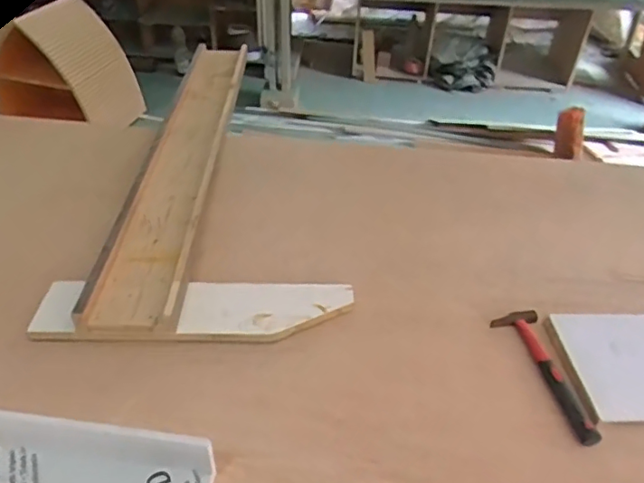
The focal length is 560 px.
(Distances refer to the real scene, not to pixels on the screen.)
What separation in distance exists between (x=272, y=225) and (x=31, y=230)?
501 mm

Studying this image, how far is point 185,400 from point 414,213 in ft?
2.133

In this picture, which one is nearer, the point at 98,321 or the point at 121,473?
the point at 121,473

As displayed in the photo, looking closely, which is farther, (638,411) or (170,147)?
(170,147)

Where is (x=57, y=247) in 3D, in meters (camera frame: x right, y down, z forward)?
(-0.522, 0.012, 1.098)

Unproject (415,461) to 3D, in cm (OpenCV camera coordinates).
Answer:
(12.6, 29.5, 74.6)

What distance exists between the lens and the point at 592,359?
894mm

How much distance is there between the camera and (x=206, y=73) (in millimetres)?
1793

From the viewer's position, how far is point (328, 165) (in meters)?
1.383

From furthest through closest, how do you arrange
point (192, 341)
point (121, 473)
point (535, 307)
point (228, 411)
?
point (535, 307) → point (192, 341) → point (228, 411) → point (121, 473)

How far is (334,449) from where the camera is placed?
30.01 inches

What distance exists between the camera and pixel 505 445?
0.759 metres

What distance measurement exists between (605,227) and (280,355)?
64.8 centimetres

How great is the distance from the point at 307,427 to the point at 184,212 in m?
0.549

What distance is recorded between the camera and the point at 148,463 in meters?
0.707

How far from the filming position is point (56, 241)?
1112mm

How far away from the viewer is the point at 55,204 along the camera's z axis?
1185mm

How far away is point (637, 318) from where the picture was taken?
0.912m

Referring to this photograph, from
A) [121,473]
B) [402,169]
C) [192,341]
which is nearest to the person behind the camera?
[121,473]

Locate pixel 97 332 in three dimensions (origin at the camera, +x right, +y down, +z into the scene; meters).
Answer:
(-0.352, 0.142, 0.872)

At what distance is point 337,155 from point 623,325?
0.762m

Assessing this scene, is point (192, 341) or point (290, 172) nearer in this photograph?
point (192, 341)

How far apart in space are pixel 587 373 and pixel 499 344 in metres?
0.141
